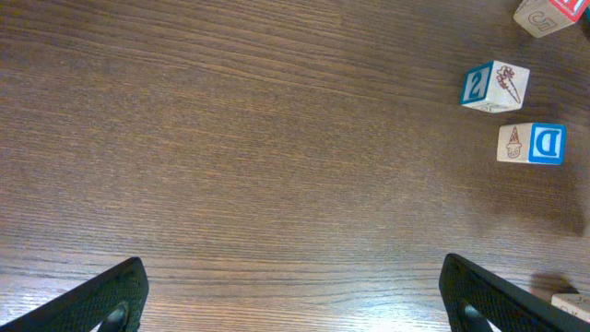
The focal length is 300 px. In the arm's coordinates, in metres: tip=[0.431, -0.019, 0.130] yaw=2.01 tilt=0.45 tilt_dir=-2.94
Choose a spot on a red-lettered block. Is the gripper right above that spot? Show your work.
Red-lettered block: pixel (544, 17)
Where the gripper would land: (274, 206)
Gap right in the picture ≈ 0.210 m
Gap up in the picture ≈ 0.150 m
Picture right, in the arm's axes = (cos(yaw), sin(yaw)) = (cos(2.01), sin(2.01)) = (-0.425, 0.905)
Picture up, in the arm's axes = (-sin(yaw), cos(yaw)) = (-0.905, -0.425)
Move = gap right × picture right + gap up × picture up = 0.210 × (-0.425, 0.905) + 0.150 × (-0.905, -0.425) = (-0.225, 0.126) m
Target = tip + move = (0.431, -0.019) + (-0.225, 0.126) = (0.206, 0.107) m
Distance to move = √((-0.225)² + 0.126²) = 0.258 m
Lined up (within 0.02 m)? 0.258 ≥ 0.02, so no
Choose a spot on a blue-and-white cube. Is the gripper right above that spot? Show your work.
Blue-and-white cube: pixel (496, 81)
Where the gripper would land: (274, 206)
Gap right in the picture ≈ 0.162 m
Gap up in the picture ≈ 0.095 m
Picture right, in the arm's axes = (cos(yaw), sin(yaw)) = (cos(2.01), sin(2.01)) = (-0.425, 0.905)
Picture up, in the arm's axes = (-sin(yaw), cos(yaw)) = (-0.905, -0.425)
Move = gap right × picture right + gap up × picture up = 0.162 × (-0.425, 0.905) + 0.095 × (-0.905, -0.425) = (-0.155, 0.106) m
Target = tip + move = (0.431, -0.019) + (-0.155, 0.106) = (0.276, 0.087) m
Distance to move = √((-0.155)² + 0.106²) = 0.188 m
Lined up (within 0.02 m)? 0.188 ≥ 0.02, so no
